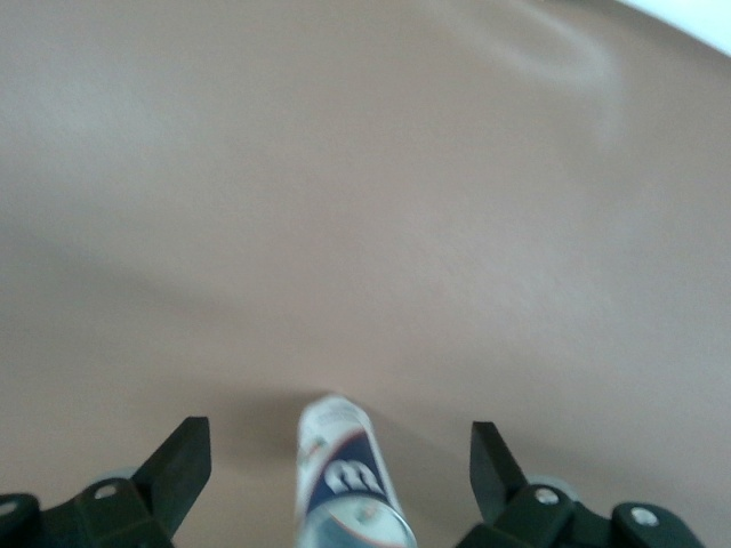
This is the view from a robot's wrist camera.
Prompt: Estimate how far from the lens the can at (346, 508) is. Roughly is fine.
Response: approx. 0.28 metres

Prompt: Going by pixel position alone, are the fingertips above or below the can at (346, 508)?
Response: above

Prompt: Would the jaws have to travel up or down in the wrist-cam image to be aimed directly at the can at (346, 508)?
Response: down

